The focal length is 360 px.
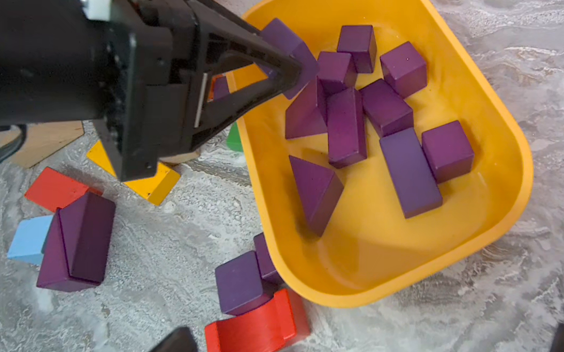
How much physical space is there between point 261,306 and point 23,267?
8.96 inches

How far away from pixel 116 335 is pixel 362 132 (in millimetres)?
232

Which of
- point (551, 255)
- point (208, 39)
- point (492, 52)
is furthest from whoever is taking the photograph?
point (492, 52)

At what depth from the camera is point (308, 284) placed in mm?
206

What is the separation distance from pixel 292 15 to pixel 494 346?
28.6cm

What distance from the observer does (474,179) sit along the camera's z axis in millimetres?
245

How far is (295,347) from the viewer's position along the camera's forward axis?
260 millimetres

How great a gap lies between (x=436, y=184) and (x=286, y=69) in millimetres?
137

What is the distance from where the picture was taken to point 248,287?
25.7 cm

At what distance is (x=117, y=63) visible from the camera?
158mm

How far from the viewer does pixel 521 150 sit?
18.1 centimetres

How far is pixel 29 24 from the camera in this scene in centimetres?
14.6

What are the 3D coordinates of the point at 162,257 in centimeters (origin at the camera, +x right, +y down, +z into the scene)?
(-9.0, 5.9, 32.6)

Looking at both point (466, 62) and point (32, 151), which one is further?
point (32, 151)

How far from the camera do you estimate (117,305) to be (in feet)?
1.064

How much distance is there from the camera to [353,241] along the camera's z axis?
26.7 cm

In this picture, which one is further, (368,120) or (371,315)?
(368,120)

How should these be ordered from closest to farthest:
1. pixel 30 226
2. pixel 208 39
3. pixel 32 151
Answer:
pixel 208 39
pixel 30 226
pixel 32 151

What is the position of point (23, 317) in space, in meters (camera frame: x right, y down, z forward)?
(-0.196, 0.101, 0.353)

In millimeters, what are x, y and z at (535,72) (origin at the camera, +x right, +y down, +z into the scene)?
(213, -81, 261)

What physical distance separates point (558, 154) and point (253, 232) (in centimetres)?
24.3

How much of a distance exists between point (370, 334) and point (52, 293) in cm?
26.2

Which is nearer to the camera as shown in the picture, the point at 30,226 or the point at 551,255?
the point at 551,255
